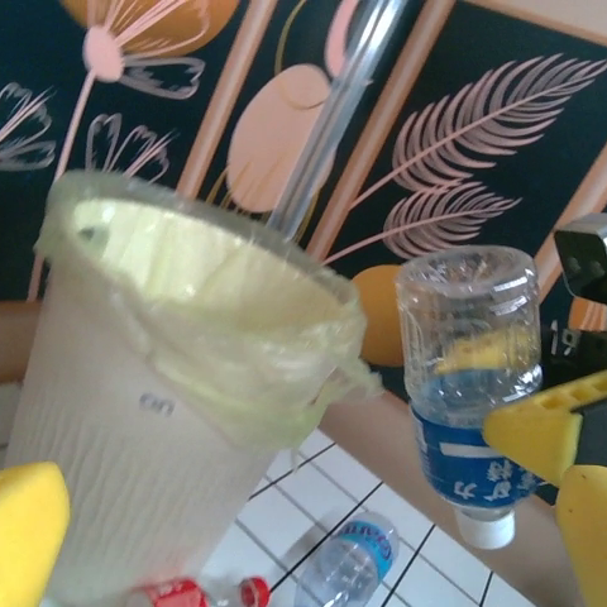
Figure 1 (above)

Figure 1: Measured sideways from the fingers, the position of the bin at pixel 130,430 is 12.4 cm to the left.
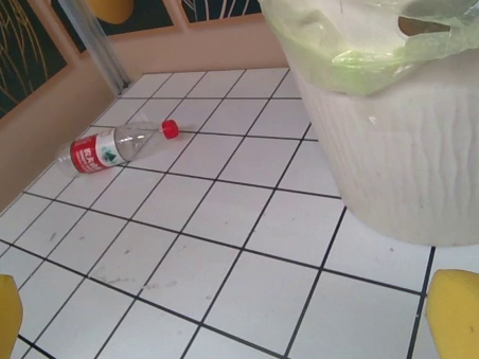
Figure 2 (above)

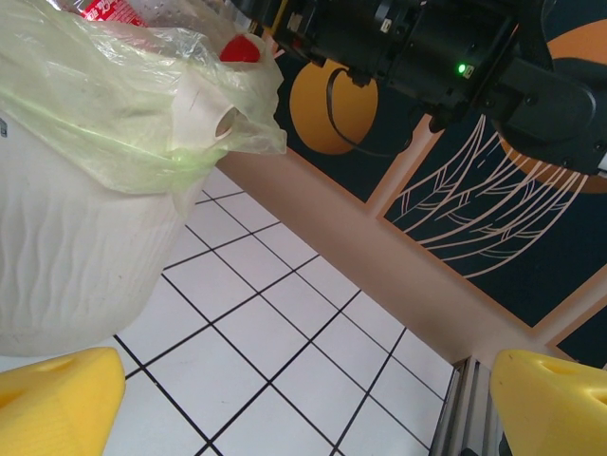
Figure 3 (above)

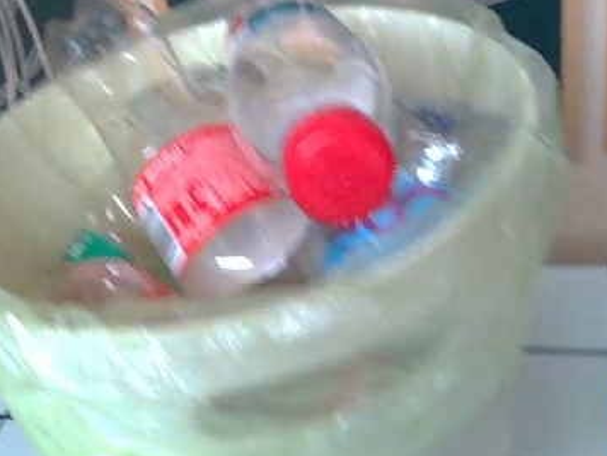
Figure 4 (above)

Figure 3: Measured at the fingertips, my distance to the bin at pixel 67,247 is 24.3 cm.
